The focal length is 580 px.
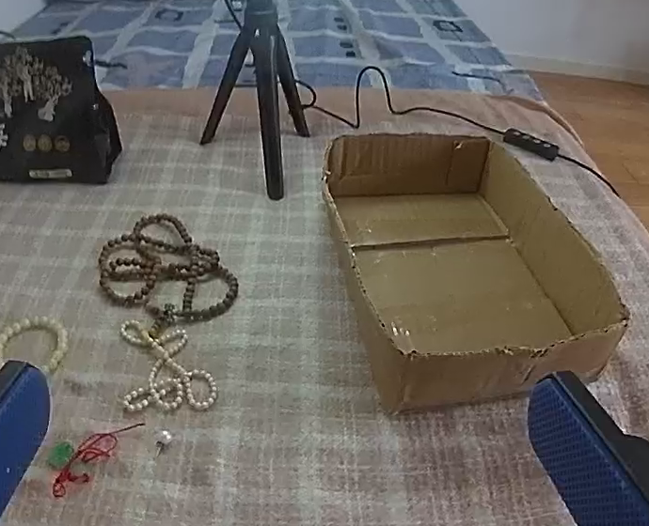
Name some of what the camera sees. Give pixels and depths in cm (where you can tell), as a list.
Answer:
- tiny white bead (164, 440): 32.6 cm
- cream bead necklace (166, 371)
- open brown cardboard box (468, 278): 45.6 cm
- black printed bag (6, 113): 50.3 cm

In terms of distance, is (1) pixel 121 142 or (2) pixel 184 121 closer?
(1) pixel 121 142

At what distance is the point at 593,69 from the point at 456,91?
1399mm

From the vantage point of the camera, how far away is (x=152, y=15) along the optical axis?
1.080 metres

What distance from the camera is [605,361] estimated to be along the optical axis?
13.93 inches

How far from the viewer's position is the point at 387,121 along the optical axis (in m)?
0.685

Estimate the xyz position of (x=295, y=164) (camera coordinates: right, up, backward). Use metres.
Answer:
(-0.029, 0.101, -0.593)

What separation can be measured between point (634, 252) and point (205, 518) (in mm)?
434

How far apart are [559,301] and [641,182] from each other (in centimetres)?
108.2

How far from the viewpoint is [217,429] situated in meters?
0.340

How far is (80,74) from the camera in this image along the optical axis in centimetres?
48.7

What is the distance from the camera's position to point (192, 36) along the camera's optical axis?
96.3cm

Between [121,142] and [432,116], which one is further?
[432,116]

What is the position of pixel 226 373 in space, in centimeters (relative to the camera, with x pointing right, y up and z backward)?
(-6.4, -7.4, -37.4)

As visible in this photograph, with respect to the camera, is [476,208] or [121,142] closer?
[476,208]

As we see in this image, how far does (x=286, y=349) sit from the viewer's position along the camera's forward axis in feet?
1.294

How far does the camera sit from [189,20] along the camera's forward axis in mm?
1054

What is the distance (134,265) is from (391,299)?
205 millimetres
